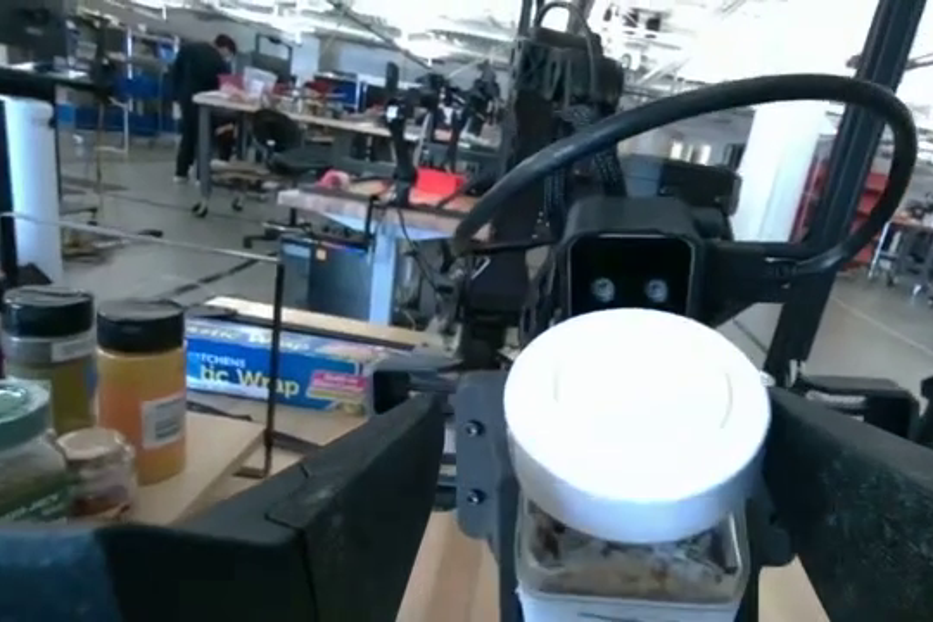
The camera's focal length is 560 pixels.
If the image were rotated 180 degrees in its own plane, which side of the lid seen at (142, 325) would the white-lidded jar be on, right or left?
Answer: Left
After rotating the picture half a turn, is the white-lidded jar on the left or right of the lid?
Answer: Left
Considering only the lid and the white-lidded jar, is the lid in the foreground or the background?
Answer: The background
